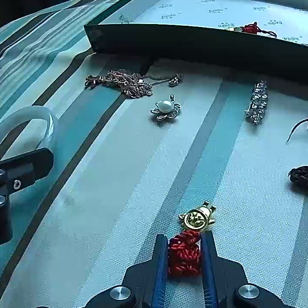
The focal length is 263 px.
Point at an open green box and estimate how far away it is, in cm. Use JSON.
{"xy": [267, 54], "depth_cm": 18.2}
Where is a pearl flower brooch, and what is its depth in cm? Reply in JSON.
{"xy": [165, 109], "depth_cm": 17.9}
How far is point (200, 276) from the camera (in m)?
0.12
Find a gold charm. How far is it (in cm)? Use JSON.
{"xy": [198, 218], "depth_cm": 13.5}
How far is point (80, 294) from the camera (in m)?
0.12
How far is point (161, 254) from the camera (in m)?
0.10
